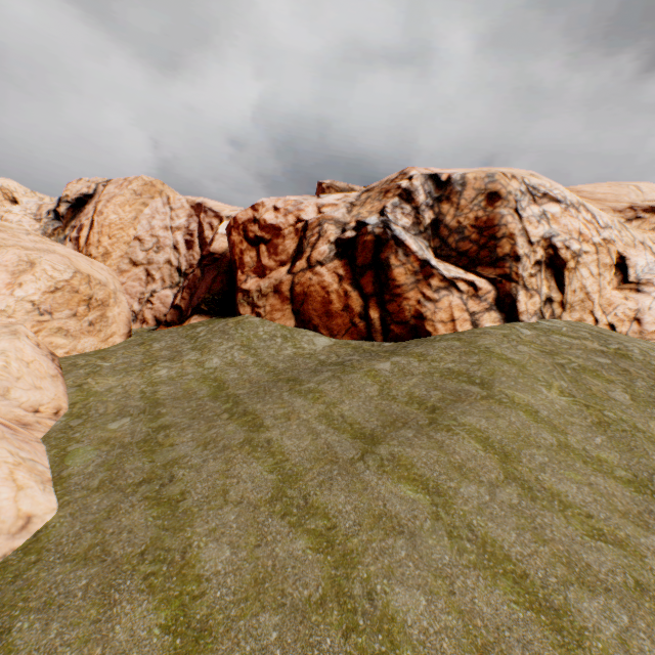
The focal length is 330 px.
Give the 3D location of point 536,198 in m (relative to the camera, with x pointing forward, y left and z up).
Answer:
(23.58, -15.07, 9.32)

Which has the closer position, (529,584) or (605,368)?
(529,584)

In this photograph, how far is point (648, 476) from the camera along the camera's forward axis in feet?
33.3

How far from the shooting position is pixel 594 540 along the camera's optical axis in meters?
7.95

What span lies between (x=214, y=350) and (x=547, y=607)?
20.7 meters

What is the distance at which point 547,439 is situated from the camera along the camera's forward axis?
11.4m

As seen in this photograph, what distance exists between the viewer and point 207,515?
8492mm

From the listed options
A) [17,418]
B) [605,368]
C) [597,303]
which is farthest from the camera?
[597,303]

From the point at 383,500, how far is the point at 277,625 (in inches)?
149

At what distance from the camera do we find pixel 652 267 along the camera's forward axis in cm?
2803

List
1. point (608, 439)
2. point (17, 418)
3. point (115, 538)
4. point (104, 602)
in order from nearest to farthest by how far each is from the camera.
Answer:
1. point (104, 602)
2. point (115, 538)
3. point (608, 439)
4. point (17, 418)

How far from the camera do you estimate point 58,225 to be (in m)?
67.4

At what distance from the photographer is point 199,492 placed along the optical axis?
9.30m

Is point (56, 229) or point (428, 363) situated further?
point (56, 229)

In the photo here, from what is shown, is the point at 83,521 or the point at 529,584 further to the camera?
the point at 83,521

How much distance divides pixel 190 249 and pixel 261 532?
5344 cm

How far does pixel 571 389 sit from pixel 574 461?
5.47 m

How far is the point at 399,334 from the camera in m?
23.2

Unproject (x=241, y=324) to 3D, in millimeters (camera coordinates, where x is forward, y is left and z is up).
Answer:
(26203, 6919, 205)

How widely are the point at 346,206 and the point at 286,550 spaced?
2618 cm

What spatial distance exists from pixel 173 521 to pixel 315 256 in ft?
67.8

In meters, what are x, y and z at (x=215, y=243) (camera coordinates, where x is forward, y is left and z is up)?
(37.91, 12.97, 9.77)

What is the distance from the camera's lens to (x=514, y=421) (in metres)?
12.1
